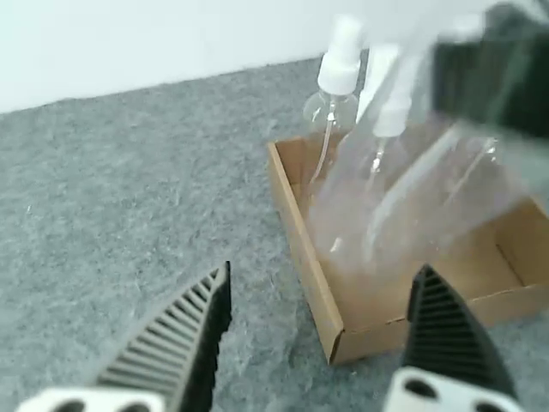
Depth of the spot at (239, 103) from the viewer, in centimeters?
46.2 cm
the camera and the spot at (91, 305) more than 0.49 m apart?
no
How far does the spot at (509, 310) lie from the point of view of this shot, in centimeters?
25.7 cm
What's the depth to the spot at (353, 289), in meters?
0.289 m
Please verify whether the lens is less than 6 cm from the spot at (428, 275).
no
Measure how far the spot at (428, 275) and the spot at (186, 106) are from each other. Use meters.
0.405 m
